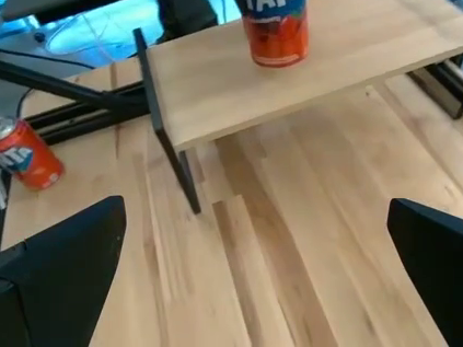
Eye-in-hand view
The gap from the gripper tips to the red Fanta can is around 28.8 centimeters.
